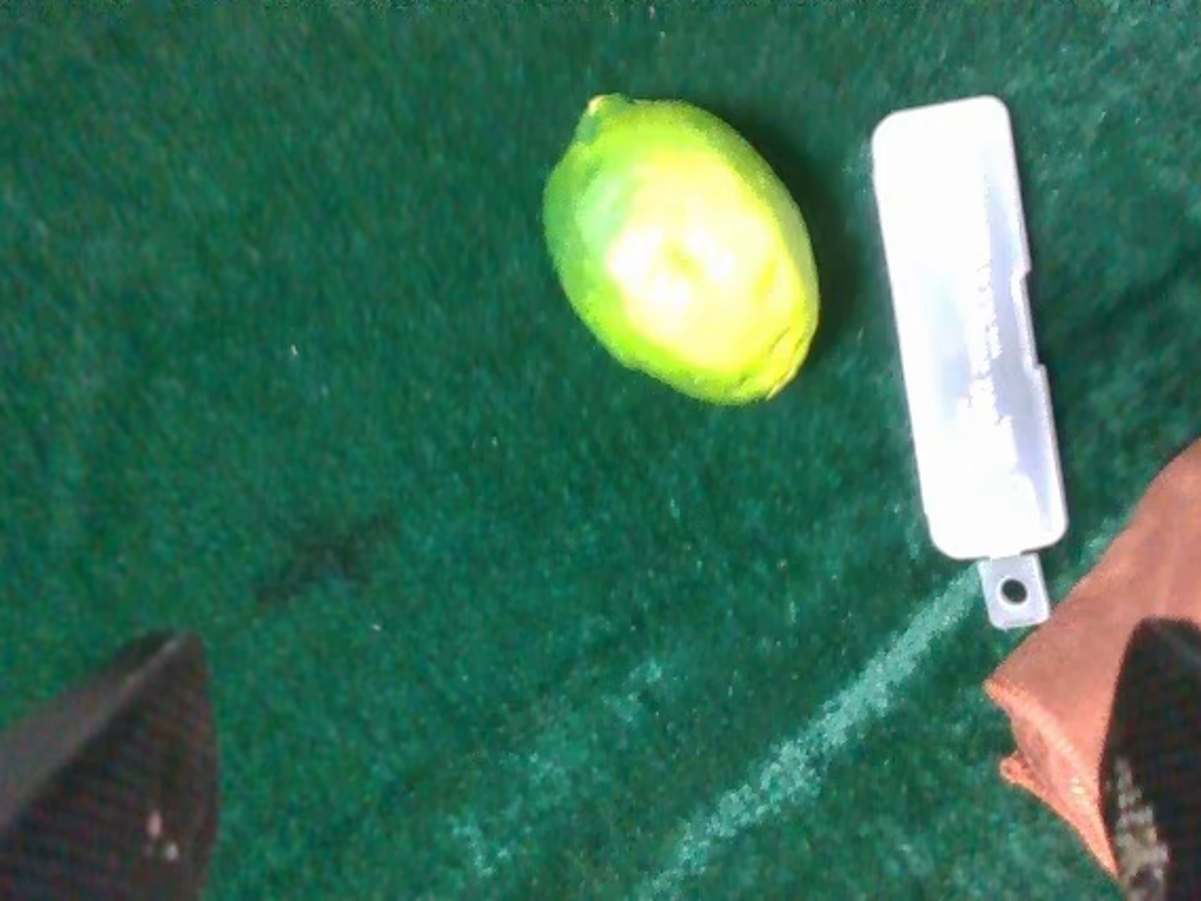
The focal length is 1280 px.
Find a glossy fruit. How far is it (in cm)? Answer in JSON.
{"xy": [676, 231], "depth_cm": 31.4}
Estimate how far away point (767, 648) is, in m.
0.38
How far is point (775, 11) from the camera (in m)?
0.37
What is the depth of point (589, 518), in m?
0.38
